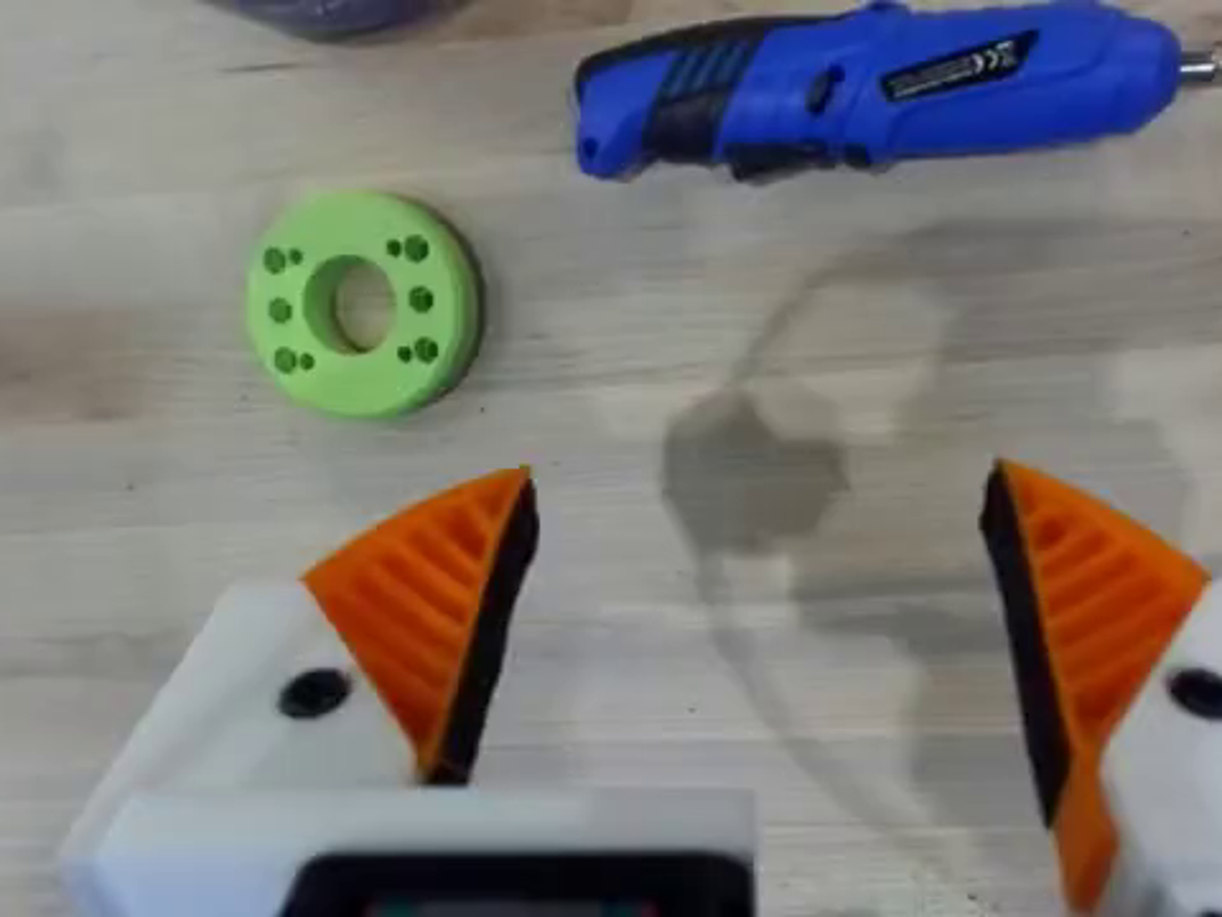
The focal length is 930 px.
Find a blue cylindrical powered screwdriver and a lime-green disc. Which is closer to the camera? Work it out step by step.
Blue cylindrical powered screwdriver: at (884, 85), depth ~ 30.6 cm
Lime-green disc: at (347, 227), depth ~ 35.4 cm
Compare the depths: 30.6 < 35.4
Closer to the camera: blue cylindrical powered screwdriver
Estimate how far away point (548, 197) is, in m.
0.365
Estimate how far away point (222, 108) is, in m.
0.377
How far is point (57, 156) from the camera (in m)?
0.387
